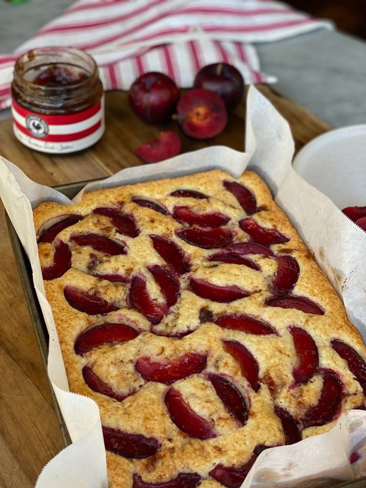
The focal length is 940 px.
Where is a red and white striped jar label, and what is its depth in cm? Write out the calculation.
Pixel: (58, 128)
Edges: (14, 129), (103, 127)
Size in pixels = √((103 − 14)² + (129 − 127)²) = 89 px
True size ≈ 7.6 cm
Distance from the camera = focal length × true size / size in pixels = 940 × 7.6 / 89 = 80.3 cm
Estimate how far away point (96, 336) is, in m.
0.630
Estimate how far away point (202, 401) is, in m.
0.605
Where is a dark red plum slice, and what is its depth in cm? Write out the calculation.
Pixel: (170, 368)
Edges: (138, 371), (205, 363)
Size in pixels = √((205 − 138)² + (371 − 363)²) = 67 px
True size ≈ 4.4 cm
Distance from the camera = focal length × true size / size in pixels = 940 × 4.4 / 67 = 61.7 cm
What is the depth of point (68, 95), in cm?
77.6
